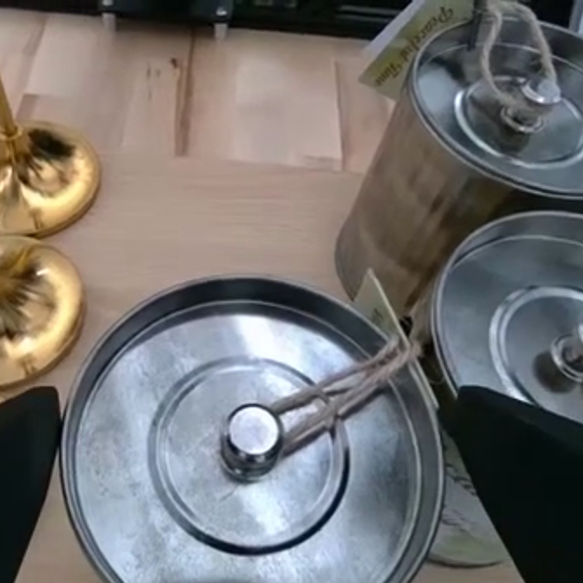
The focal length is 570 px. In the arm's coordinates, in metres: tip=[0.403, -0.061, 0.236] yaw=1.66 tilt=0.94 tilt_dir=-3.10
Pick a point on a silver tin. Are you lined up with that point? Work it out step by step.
Silver tin: at (289, 547)
Where the gripper would land, going straight down: (263, 416)
Error right in the image: about 0.005 m
Error up in the image: about -0.023 m
Image right, in the arm's axes = (cos(yaw), sin(yaw)) = (cos(1.66), sin(1.66)) = (-0.089, 0.996)
Image up, in the arm's axes = (-sin(yaw), cos(yaw)) = (-0.996, -0.089)
Move = error right * image right + error up * image up = 0.005 * (-0.089, 0.996) + (-0.023) * (-0.996, -0.089) = (0.022, 0.007) m
Target = tip + move = (0.403, -0.061) + (0.022, 0.007) = (0.425, -0.054) m
Length of the move = sqrt(0.022^2 + 0.007^2) = 0.023 m
Lined up (within 0.02 m)? 0.023 >= 0.02, so no
